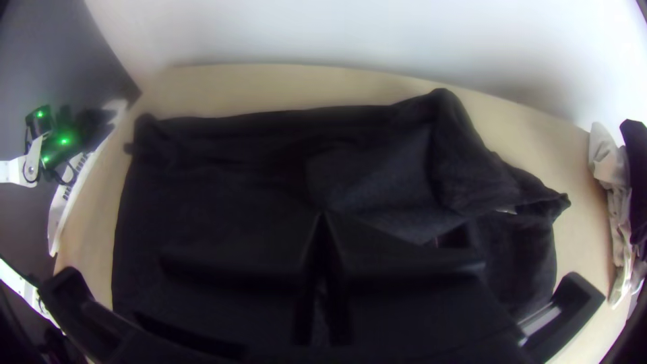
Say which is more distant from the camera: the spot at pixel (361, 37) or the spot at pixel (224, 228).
spot at pixel (361, 37)
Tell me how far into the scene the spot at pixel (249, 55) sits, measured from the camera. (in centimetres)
58.0
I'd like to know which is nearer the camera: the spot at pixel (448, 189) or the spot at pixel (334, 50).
spot at pixel (448, 189)
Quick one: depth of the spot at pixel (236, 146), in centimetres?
29.2
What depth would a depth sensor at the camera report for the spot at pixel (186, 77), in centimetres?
48.1
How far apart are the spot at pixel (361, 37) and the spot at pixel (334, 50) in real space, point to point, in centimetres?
7.5
